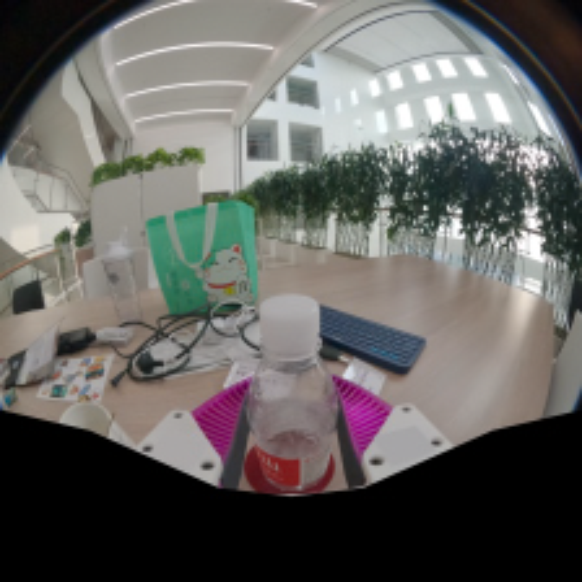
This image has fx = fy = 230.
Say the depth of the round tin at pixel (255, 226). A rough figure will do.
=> no round tin in view
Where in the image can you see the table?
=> (455, 326)
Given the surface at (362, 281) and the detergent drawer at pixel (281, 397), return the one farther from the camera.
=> can't see any detergent drawer
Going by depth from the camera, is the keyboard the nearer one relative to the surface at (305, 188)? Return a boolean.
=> true
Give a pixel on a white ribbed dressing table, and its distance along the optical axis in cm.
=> not visible
